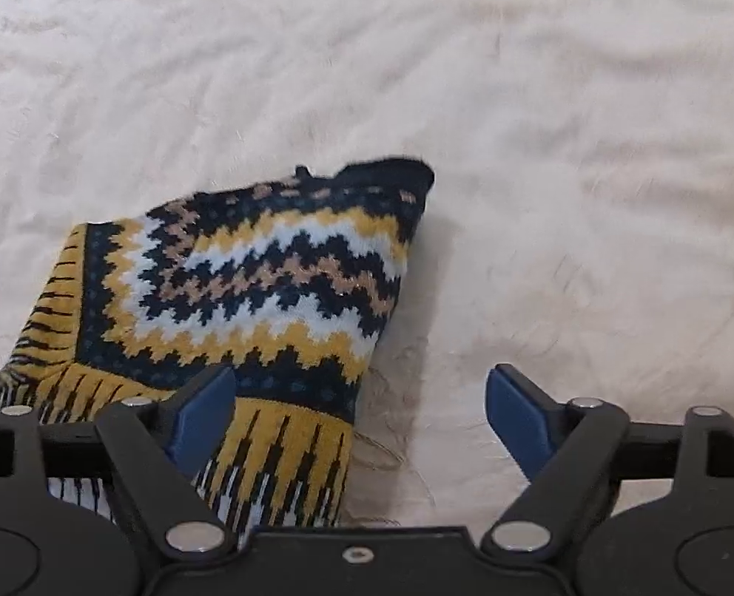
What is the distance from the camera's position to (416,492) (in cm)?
20.6

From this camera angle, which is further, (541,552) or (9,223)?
(9,223)

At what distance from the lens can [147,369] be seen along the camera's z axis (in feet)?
0.76

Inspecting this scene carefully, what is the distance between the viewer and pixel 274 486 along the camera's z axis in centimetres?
18.2

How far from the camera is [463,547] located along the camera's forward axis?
59 mm

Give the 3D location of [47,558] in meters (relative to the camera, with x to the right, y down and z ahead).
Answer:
(-0.036, 0.030, 0.050)

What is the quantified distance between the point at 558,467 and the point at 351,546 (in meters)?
0.03

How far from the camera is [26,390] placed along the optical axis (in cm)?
22.5

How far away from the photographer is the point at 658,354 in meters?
0.21

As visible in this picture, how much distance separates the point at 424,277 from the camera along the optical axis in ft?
0.84

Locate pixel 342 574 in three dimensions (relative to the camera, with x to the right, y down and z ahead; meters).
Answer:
(-0.003, 0.030, 0.055)

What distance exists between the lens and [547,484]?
0.231 ft

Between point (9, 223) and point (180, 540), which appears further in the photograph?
point (9, 223)

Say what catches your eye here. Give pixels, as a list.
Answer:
- bedspread (613, 58)

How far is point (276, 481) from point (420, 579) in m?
0.14

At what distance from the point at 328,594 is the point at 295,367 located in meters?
0.15

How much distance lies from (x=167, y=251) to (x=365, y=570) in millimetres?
244
